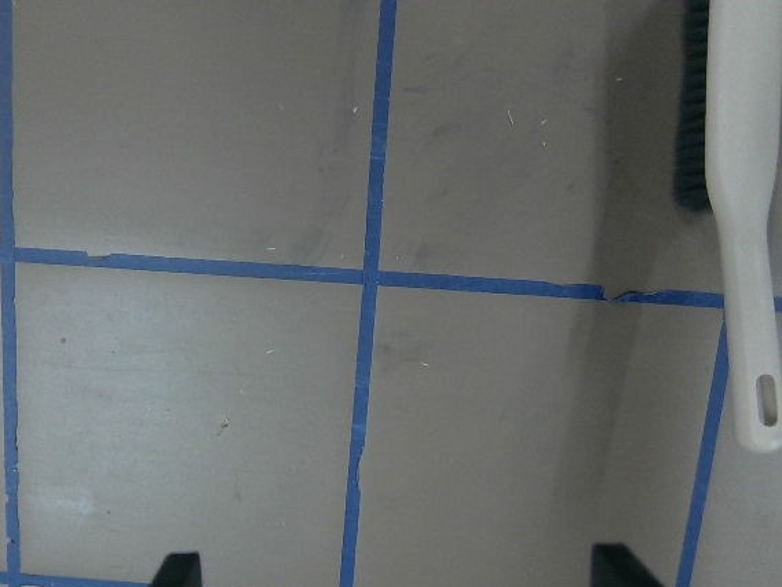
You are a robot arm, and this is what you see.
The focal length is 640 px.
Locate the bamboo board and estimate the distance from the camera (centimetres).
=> No bamboo board in this image.
